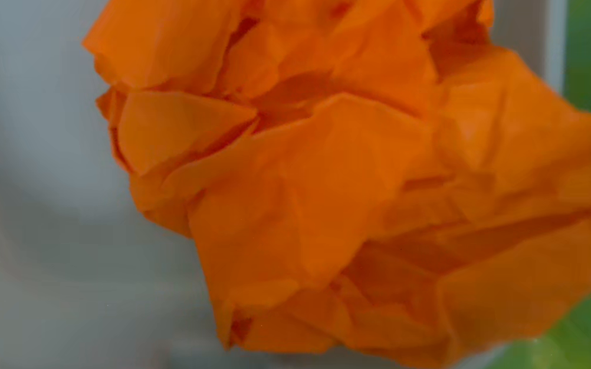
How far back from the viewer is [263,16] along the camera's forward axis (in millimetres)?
67

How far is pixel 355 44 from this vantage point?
0.070 m

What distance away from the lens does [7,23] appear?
73 mm

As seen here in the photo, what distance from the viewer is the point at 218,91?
7.0cm

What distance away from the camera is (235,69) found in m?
0.069

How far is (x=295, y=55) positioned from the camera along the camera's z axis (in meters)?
0.068

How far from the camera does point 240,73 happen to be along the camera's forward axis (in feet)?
0.225

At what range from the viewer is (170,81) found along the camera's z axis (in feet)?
0.215
